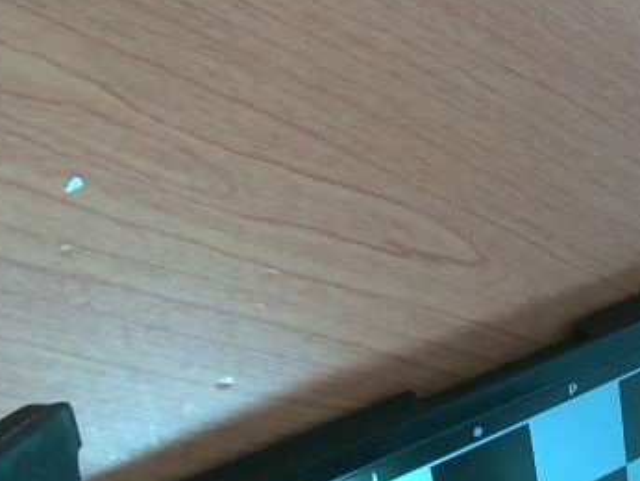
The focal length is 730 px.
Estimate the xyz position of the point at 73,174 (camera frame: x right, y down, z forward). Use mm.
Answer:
(-54, -15, 166)

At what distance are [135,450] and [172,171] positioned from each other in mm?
72

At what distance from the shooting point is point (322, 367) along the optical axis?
7.82 inches

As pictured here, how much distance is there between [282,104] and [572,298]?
108mm

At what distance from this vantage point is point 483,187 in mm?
196

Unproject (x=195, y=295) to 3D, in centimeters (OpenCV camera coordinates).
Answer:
(-3.0, 1.3, 18.2)

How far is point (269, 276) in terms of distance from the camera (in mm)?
186

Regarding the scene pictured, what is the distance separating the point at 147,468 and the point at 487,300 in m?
0.101

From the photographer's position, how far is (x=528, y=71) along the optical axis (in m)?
0.189

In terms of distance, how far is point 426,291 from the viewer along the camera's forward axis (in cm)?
20.1

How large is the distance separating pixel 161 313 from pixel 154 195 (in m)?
0.029

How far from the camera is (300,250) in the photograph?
0.186 meters

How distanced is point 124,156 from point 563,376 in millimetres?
132

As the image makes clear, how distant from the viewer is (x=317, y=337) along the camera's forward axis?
0.641 feet

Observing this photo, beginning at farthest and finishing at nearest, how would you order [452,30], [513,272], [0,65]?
[513,272] → [452,30] → [0,65]

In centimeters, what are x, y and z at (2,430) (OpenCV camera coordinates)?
(-3.6, 2.1, 8.8)

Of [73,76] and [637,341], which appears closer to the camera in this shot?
[73,76]

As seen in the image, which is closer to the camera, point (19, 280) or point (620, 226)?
point (19, 280)

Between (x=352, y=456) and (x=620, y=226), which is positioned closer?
(x=352, y=456)

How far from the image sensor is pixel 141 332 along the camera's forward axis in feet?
0.595

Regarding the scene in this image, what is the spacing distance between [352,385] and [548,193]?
0.254ft

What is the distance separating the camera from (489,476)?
0.206 meters

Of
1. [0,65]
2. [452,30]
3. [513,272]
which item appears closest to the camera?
[0,65]
